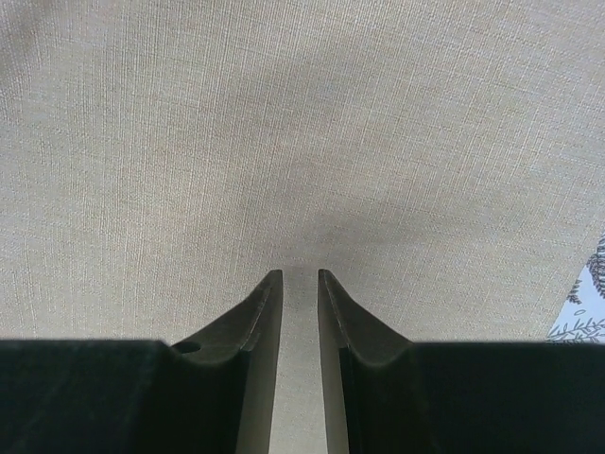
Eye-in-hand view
How much greater is the camera distance to pixel x=178, y=263 than to pixel x=438, y=391? In inches, please. -> 5.5
How much greater is the camera distance to pixel x=173, y=262 than to pixel x=331, y=73? In inches, please. -> 1.3
Camera-to-pixel x=349, y=178 range? In inches, please. -> 6.1
Is pixel x=68, y=128 in excess of 4.3 in from the lens? Yes or no? -> Yes
Is pixel x=182, y=35 in excess of 2.8 in from the lens? Yes or no? -> Yes
